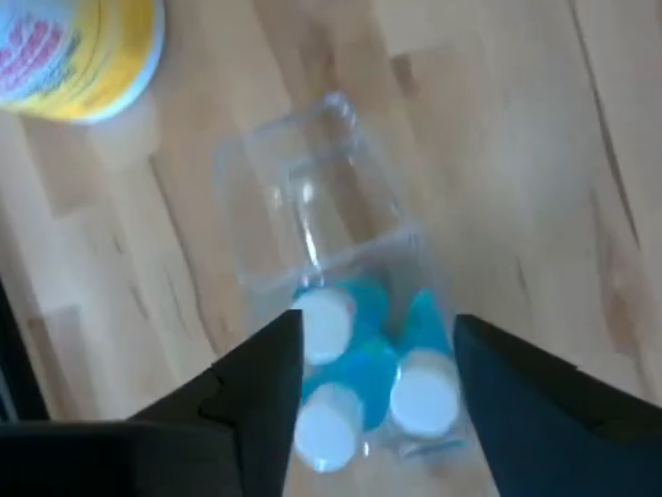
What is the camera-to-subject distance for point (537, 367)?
0.244ft

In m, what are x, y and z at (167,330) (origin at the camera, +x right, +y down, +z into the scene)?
(-0.097, 0.049, 0.265)

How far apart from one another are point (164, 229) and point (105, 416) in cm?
12.7

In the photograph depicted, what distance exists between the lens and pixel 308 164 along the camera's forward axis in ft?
0.78

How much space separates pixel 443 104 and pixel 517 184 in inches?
2.12

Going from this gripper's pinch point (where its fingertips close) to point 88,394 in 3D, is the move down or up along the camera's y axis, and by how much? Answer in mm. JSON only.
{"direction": "down", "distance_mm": 71}

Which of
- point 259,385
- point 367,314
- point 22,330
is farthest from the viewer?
point 22,330

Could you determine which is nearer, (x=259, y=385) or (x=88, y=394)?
(x=259, y=385)

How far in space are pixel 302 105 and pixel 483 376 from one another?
184 millimetres

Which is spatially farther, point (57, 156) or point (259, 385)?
point (57, 156)

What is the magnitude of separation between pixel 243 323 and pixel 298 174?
89 mm

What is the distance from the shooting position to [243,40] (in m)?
0.24

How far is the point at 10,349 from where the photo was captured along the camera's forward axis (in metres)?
0.28

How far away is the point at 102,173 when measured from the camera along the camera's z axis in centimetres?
26.2

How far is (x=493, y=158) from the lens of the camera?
0.716 feet

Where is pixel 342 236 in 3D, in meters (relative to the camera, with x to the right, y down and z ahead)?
(0.006, -0.006, 0.237)

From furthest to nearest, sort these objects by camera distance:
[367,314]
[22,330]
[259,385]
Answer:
[22,330], [367,314], [259,385]

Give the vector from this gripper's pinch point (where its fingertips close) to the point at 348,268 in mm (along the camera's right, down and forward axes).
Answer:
(-3, -10, 129)

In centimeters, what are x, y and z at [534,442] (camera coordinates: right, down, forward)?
(3.3, 3.1, 7.0)

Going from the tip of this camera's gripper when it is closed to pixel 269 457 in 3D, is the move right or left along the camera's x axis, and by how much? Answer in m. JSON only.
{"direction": "left", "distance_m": 0.022}

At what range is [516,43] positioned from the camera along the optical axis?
0.21 meters

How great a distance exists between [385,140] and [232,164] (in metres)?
0.08

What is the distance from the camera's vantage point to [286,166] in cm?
24.0

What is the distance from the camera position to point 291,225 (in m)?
0.24

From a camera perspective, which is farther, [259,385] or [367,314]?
[367,314]

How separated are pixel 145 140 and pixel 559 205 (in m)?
0.22

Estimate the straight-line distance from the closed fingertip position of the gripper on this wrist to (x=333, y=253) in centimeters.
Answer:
13.1
